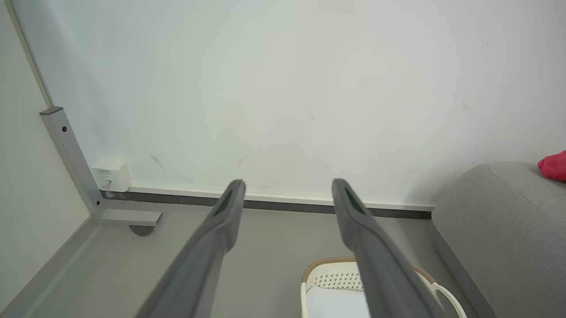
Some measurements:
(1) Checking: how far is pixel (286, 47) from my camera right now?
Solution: About 52.1 centimeters.
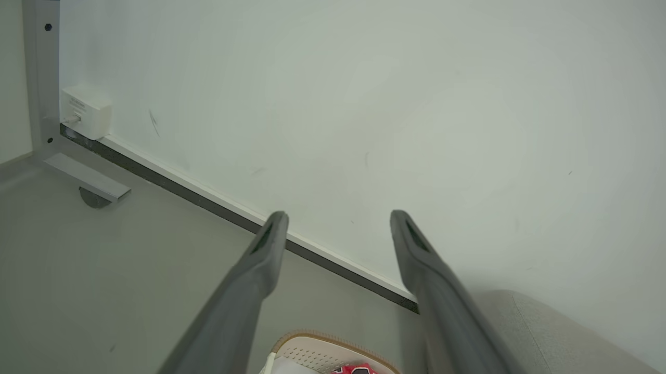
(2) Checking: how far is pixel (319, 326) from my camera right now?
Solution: About 63.9 centimeters.
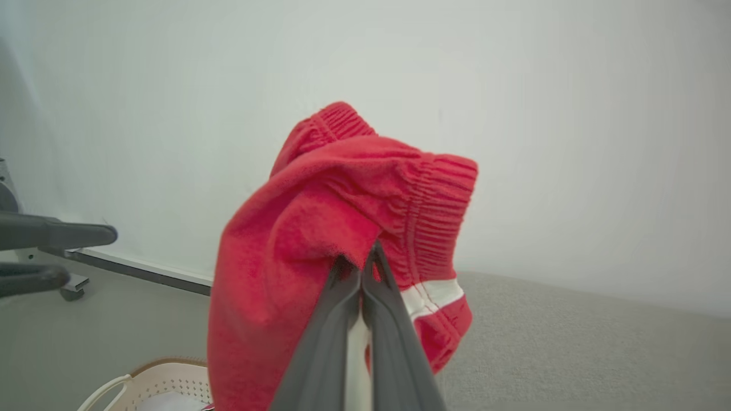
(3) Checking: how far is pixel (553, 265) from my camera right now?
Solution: About 61.7 centimeters.
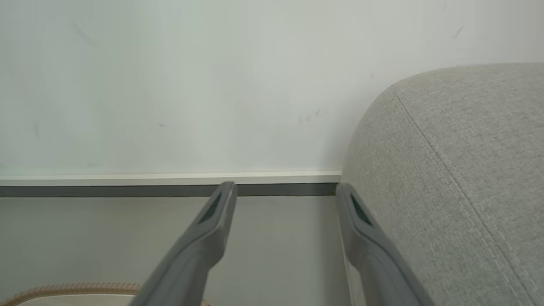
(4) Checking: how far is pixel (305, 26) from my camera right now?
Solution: About 38.9 centimeters.
